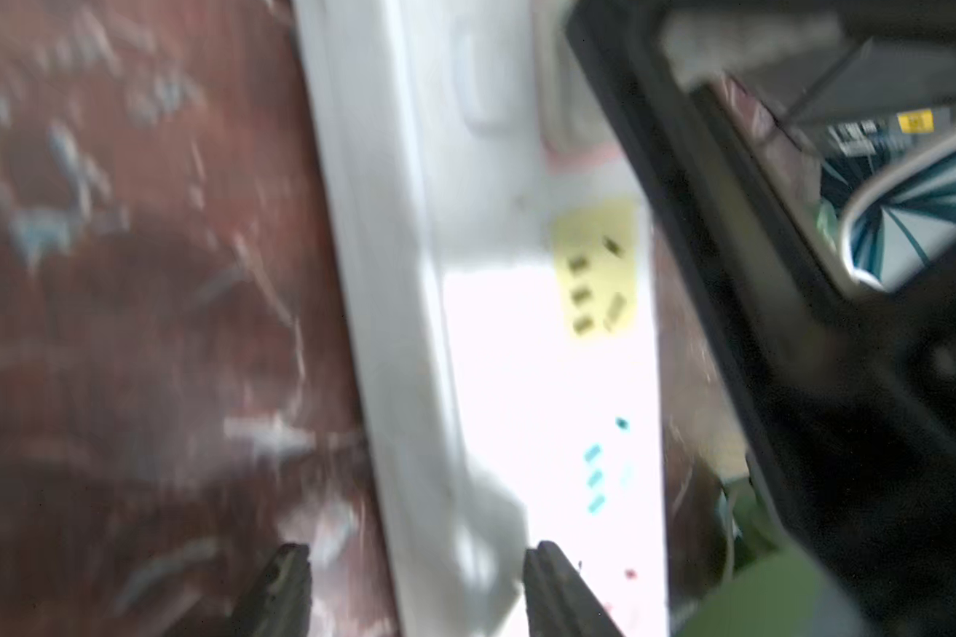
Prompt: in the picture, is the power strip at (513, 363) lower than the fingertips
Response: no

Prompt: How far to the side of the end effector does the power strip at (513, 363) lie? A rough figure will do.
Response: right: 2 centimetres

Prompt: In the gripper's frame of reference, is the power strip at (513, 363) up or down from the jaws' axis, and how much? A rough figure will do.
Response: up: 3 centimetres

